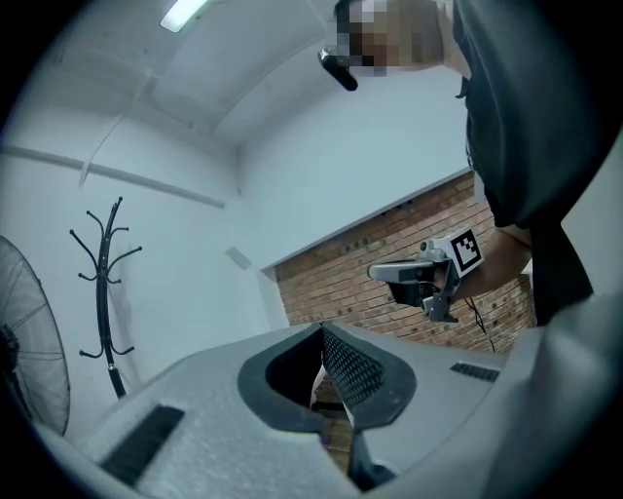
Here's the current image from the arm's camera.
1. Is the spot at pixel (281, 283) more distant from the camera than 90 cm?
Yes
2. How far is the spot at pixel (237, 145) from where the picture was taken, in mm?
It's roughly 1597 mm from the lens.
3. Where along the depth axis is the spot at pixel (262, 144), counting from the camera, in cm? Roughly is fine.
I'd say 143 cm.
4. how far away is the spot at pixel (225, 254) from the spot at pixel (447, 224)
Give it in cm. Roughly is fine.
The distance is about 166 cm.
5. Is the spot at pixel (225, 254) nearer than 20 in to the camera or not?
No
